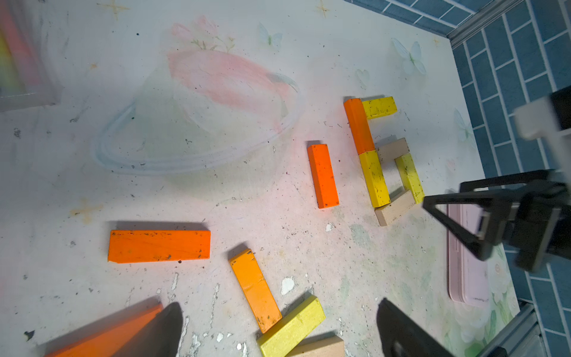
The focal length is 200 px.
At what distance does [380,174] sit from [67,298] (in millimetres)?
413

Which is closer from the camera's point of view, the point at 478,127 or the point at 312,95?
the point at 312,95

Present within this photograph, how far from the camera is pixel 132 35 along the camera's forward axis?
22.8cm

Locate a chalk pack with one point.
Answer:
[18, 61]

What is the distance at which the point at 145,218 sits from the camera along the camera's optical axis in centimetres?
20.9

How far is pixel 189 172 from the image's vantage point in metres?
0.23

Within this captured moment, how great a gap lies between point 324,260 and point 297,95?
0.24 metres

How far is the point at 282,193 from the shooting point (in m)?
0.28

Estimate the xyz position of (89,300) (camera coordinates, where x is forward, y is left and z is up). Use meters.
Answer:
(0.183, 0.174, -0.095)

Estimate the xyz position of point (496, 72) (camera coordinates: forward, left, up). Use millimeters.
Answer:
(523, -567, 288)

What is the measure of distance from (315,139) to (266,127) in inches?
3.30

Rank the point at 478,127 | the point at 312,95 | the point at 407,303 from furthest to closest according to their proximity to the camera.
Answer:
1. the point at 478,127
2. the point at 407,303
3. the point at 312,95

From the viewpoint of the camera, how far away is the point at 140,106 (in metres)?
0.22

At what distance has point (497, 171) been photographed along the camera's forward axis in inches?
21.73

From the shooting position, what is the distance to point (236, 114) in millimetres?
265

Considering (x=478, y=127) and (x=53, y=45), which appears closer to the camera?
(x=53, y=45)

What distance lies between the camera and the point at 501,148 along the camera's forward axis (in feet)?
1.77

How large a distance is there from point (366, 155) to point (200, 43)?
11.29 inches
